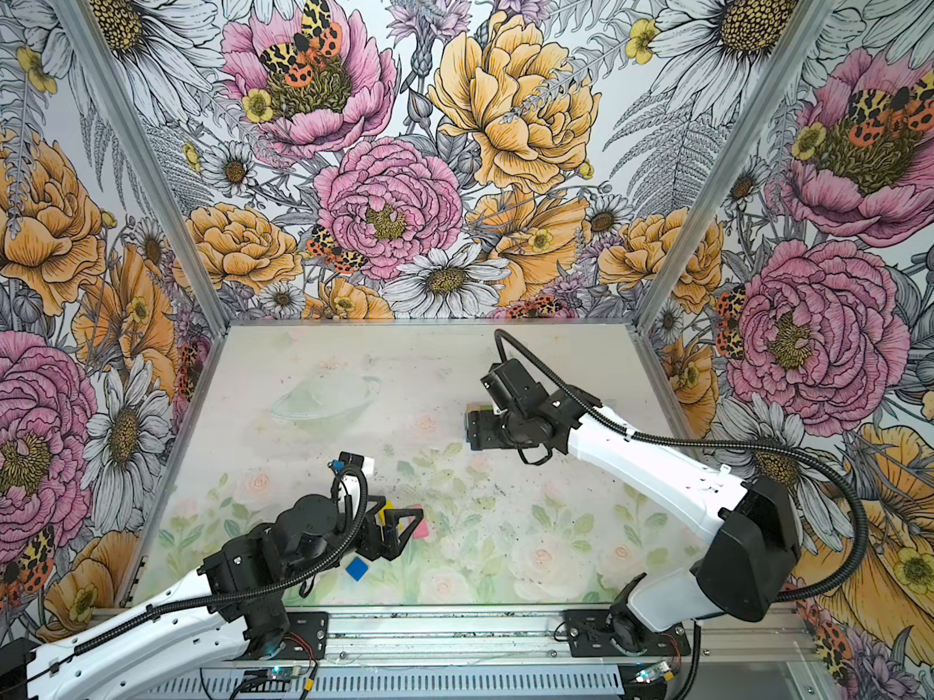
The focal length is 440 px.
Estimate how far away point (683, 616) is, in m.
0.566
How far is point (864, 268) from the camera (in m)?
0.666
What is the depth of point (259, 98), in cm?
84.5
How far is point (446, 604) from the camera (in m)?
0.791
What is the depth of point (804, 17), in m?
0.724
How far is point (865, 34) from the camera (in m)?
0.658
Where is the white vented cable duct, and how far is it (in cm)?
(391, 683), 71.8 cm
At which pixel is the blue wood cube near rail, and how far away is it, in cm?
(357, 569), 82.1 cm
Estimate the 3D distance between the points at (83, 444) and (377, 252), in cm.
72.1
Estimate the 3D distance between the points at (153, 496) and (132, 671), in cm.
52.9
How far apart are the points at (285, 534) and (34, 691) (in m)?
0.273
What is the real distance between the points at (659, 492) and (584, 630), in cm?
41.2
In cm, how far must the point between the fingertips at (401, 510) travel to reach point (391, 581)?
19.0
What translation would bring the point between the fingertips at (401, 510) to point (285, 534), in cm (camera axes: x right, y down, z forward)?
-13.0, -3.9, -19.9
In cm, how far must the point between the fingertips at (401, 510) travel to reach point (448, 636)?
25.3
